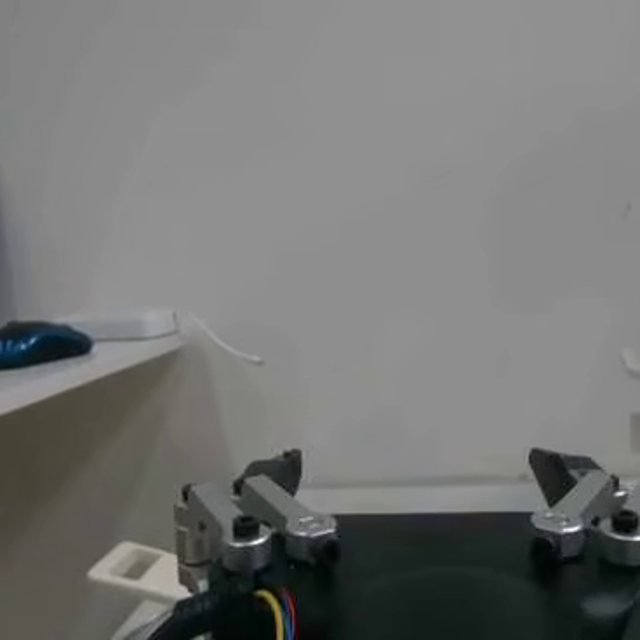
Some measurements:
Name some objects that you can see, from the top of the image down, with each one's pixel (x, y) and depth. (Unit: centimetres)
1. white power adapter: [129, 324], 60.7 cm
2. white plastic handle: [146, 573], 37.2 cm

